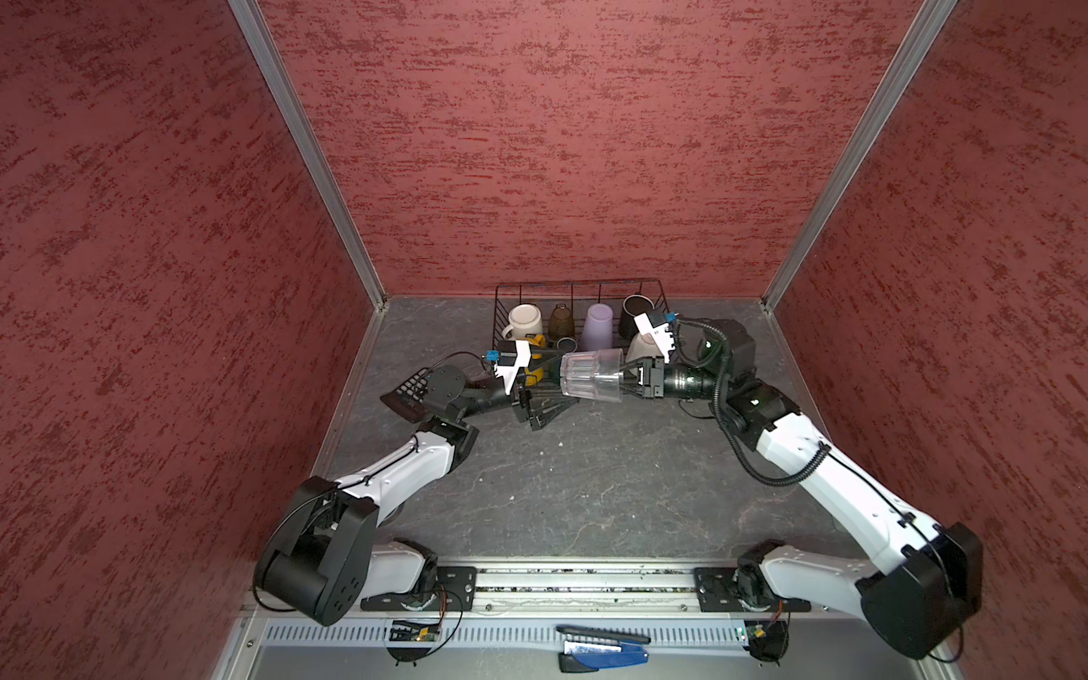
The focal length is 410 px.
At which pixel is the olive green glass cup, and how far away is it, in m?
(561, 321), 1.054 m
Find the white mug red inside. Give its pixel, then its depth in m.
(524, 320), 1.046 m
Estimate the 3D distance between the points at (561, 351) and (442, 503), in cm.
42.9
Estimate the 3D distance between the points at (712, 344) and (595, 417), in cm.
47.4
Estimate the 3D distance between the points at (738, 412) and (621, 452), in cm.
41.7
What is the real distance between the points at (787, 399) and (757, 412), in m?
0.050
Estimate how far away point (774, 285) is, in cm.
122.4
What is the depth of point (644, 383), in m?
0.640
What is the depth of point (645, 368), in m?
0.639
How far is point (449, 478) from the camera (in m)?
0.890
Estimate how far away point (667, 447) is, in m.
0.942
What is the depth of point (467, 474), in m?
0.894
